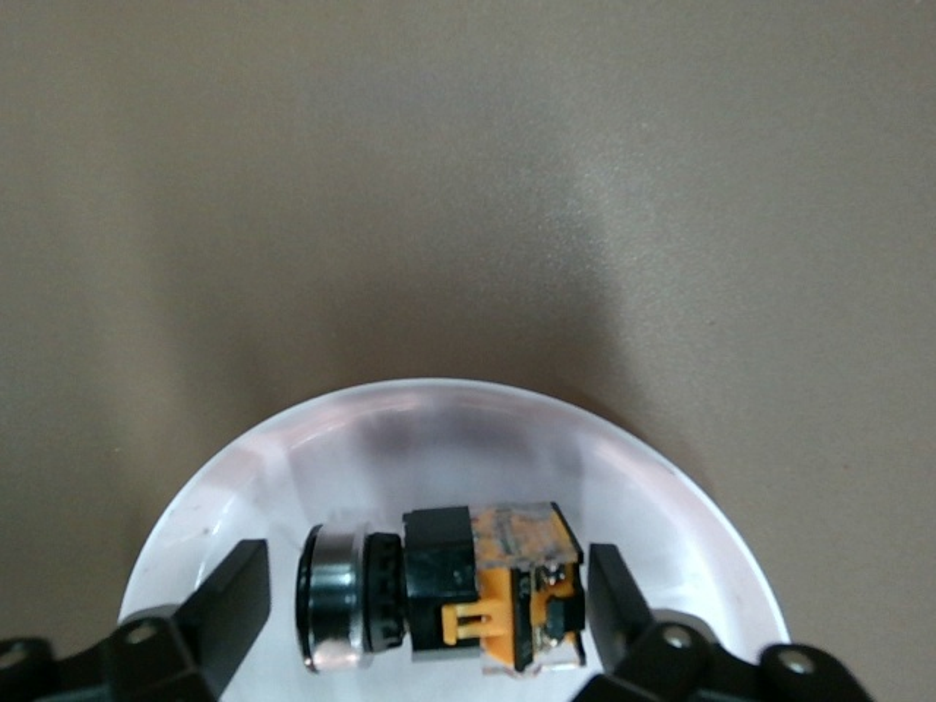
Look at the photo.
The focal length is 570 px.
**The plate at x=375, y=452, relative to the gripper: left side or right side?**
Left

